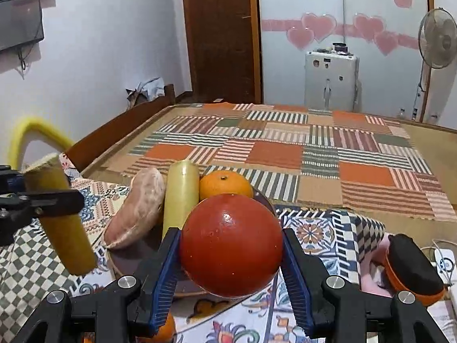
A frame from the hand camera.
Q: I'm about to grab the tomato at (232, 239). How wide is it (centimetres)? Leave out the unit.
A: 4.3
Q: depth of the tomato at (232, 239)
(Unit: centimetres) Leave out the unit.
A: 9.3
